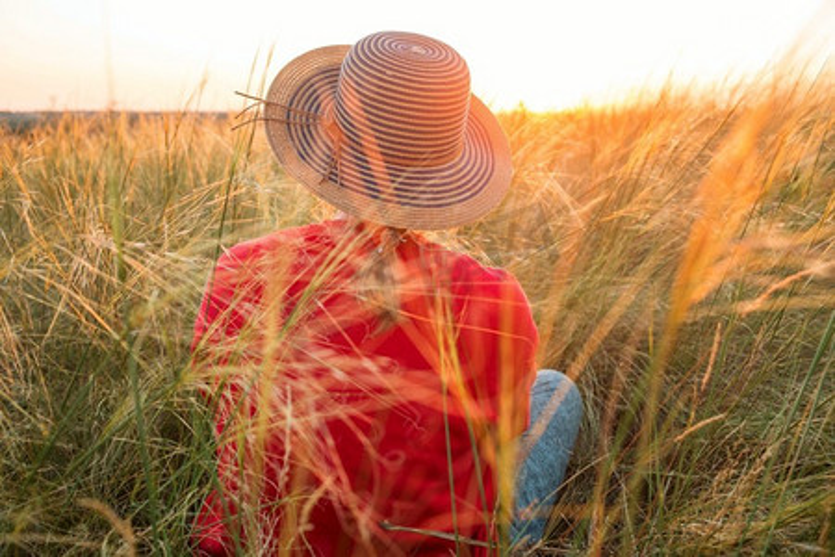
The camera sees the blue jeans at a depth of 1418 mm.
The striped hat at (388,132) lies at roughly 1092 mm from the camera.
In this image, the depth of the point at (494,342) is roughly 1102 mm.
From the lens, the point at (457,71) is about 1113 mm away.
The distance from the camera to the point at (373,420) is 1022 mm.
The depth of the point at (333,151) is 1146 mm.
